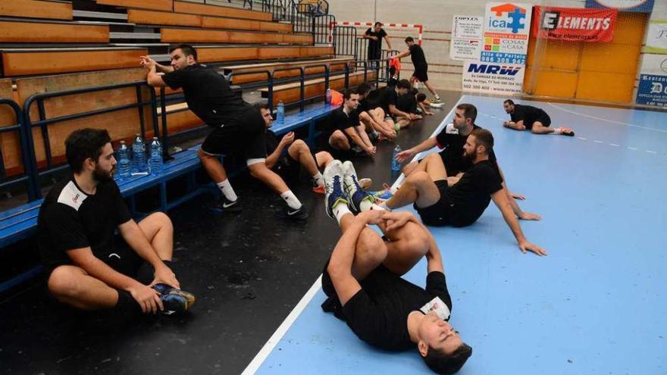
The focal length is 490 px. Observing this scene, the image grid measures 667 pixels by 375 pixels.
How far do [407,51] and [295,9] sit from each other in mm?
5025

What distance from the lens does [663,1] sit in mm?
15328

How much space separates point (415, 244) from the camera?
10.2 feet

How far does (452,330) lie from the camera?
8.72 ft

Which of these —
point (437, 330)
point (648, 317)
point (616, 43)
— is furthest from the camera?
point (616, 43)

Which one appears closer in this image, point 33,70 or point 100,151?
point 100,151

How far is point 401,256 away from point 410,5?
1644cm

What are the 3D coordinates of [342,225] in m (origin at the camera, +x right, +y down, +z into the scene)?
(0.07, 0.28, 3.58)

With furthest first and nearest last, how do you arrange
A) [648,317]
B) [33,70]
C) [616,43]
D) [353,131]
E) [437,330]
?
[616,43] > [353,131] > [33,70] > [648,317] > [437,330]

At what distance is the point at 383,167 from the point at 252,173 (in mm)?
2621

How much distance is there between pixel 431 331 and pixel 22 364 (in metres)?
2.23

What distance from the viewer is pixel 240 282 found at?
370 centimetres

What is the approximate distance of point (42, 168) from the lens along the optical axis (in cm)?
396

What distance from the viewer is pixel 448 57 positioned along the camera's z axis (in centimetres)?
1811

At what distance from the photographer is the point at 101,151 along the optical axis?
2982 millimetres

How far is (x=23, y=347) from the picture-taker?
2.84 meters

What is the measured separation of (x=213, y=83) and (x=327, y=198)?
6.24 ft

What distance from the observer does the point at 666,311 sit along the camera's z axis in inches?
140

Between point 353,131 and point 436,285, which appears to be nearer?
point 436,285

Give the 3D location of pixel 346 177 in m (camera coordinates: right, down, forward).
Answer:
(0.11, -0.08, 4.21)

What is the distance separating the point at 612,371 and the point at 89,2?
787 cm

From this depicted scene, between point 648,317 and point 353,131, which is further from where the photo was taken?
point 353,131

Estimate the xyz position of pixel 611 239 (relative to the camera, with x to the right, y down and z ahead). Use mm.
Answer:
(2737, 515, 4848)
